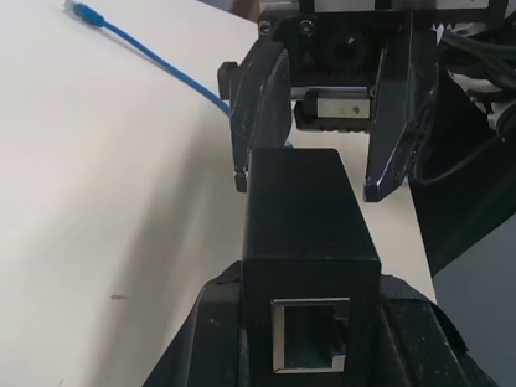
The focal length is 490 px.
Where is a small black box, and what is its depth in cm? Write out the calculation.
Position in the image: (310, 257)
Opposite edges: (246, 327), (373, 331)
Size in the image = sqrt((373 - 246)^2 + (331 - 327)^2) = 127 px
Actual size: about 1.9 cm
Distance = focal length * actual size / size in the image = 490 * 1.9 / 127 = 7.3 cm
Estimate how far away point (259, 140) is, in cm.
13.9
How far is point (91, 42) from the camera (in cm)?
40.4
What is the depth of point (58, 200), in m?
0.248
